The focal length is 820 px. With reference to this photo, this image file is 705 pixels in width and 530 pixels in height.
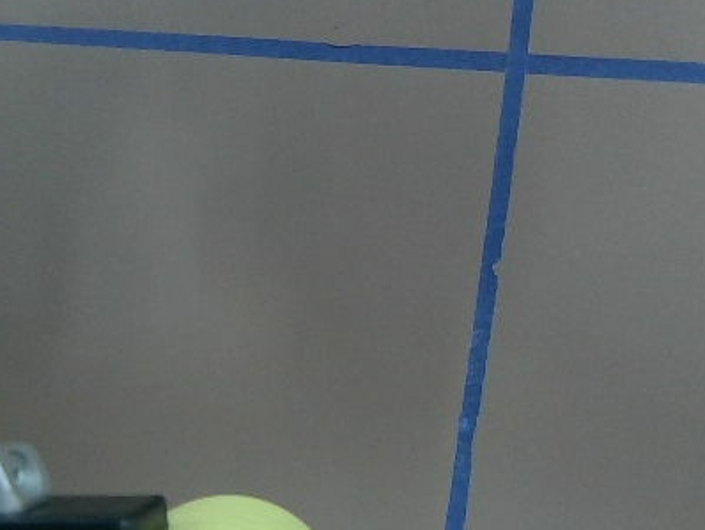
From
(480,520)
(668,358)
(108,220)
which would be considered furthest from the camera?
(108,220)

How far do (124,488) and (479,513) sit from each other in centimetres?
20.3

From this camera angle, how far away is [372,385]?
0.429 m

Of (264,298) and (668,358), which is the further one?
(264,298)

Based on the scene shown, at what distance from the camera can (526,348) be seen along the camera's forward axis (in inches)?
15.97

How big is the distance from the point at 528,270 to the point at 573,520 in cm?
12.4

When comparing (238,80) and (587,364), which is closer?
(587,364)

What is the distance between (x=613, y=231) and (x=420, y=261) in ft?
0.318

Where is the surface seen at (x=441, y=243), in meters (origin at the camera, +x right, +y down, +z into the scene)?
(0.046, -0.011, 0.418)

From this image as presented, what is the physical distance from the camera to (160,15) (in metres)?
0.466

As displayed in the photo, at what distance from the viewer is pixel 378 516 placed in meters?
0.429

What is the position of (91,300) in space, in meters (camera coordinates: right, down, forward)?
(-0.152, 0.021, 0.480)

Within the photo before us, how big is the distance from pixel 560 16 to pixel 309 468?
267 mm

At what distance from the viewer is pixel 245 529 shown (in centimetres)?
17.3

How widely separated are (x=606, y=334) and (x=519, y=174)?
0.292ft

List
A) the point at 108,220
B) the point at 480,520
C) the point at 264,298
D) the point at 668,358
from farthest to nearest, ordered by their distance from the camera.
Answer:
the point at 108,220
the point at 264,298
the point at 480,520
the point at 668,358

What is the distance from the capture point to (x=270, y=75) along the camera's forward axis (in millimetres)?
446

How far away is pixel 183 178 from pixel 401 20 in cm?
14.9

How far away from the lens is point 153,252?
0.468 metres

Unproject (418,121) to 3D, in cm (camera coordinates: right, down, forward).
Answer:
(3.4, -7.4, 42.1)

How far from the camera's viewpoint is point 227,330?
0.454 meters

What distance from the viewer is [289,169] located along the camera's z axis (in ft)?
1.453

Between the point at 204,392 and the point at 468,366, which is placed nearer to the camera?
the point at 468,366
